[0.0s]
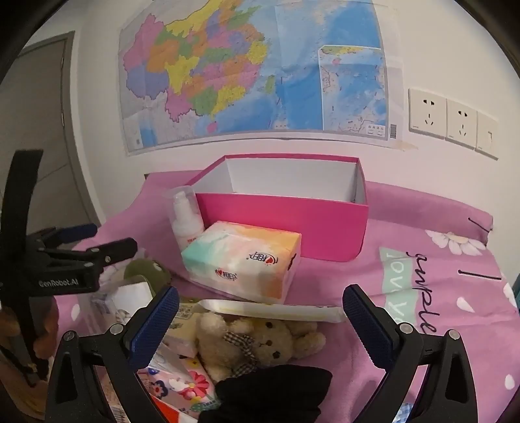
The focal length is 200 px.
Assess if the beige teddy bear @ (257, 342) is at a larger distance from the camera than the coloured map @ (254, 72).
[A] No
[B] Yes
[A]
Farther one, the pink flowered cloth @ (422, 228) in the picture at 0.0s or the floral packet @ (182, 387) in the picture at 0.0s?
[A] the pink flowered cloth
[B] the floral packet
[A]
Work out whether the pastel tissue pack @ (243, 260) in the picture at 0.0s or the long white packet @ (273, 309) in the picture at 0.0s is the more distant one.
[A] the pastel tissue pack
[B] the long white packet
[A]
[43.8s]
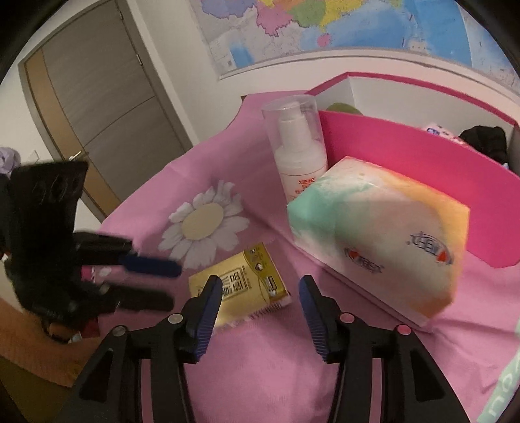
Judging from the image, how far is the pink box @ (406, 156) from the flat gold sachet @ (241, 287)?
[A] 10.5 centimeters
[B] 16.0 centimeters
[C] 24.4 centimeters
[B]
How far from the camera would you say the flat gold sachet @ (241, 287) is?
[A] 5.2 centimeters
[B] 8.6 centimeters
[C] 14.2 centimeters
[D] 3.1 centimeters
[C]
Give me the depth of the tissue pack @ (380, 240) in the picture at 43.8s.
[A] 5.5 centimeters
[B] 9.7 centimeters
[B]
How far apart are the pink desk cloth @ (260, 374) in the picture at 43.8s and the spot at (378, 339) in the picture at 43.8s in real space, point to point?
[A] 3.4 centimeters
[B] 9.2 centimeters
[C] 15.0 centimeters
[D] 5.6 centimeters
[B]
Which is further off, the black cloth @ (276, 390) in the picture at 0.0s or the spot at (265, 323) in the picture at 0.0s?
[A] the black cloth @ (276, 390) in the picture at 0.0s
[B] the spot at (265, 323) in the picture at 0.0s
[B]
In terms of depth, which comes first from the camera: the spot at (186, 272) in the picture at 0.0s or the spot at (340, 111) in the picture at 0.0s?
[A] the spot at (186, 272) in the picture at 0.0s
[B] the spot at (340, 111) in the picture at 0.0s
[A]
